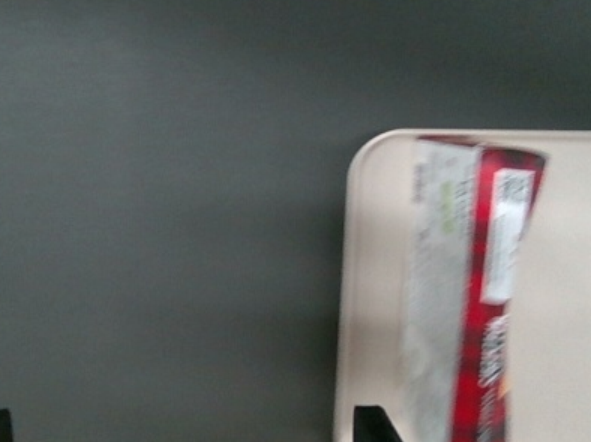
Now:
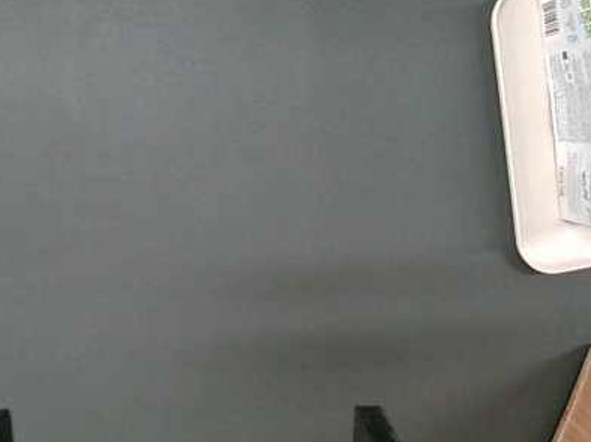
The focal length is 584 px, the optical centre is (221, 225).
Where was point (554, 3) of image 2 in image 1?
[425, 168]
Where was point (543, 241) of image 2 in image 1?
hidden
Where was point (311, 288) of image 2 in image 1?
[85, 435]
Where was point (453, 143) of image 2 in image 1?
[282, 301]
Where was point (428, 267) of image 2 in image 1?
[228, 435]
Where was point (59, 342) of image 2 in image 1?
out of view
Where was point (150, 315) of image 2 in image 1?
out of view
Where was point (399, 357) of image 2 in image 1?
out of view
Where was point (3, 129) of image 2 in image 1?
out of view
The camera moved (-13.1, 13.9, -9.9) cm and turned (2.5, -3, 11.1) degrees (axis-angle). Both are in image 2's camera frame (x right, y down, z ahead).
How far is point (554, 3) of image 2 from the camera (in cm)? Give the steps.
Match in image 1: (425, 168)
Lens distortion: small
With the camera's turn undone = (425, 168) rotated by (-2.5, 3, -11.1) degrees = (446, 151)
Shift in y = 151 - 3 = 148 px
Pixels from centre = 151 - 225 = -74 px
Depth = (focal length × move down - pixels from centre × move ahead) / shift = (584 × 13.9 - (-74) × (-9.9)) / 148 = (8117.6 - 732.6) / 148 = 7385 / 148 = 49.9 cm
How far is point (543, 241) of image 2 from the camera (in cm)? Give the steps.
Match in image 1: hidden, so can't triangulate
Depth ≈ 54.1 cm
